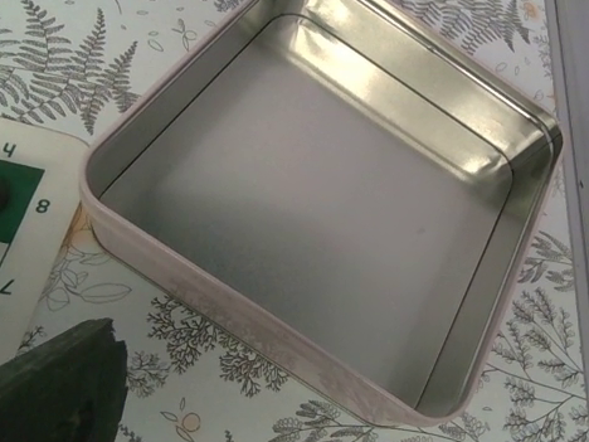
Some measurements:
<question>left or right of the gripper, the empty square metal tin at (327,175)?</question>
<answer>Left</answer>
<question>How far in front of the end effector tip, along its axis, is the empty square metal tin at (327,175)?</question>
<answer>19.7 cm</answer>
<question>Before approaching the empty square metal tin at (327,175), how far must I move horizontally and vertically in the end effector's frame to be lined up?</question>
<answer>Left by 3.2 cm; down by 6.9 cm</answer>
